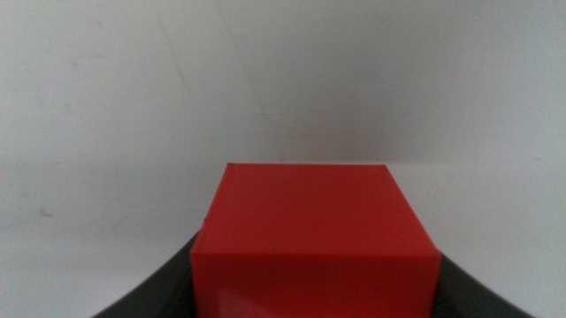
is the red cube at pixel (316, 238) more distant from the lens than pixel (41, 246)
No.
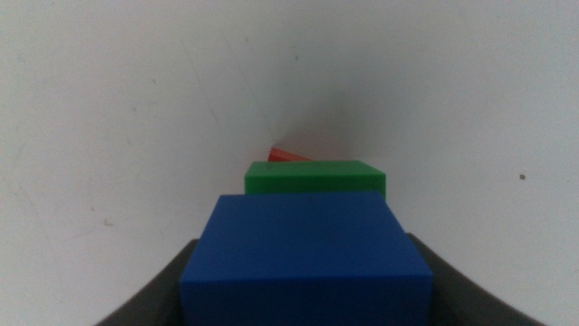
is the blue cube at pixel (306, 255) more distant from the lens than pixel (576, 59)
No.
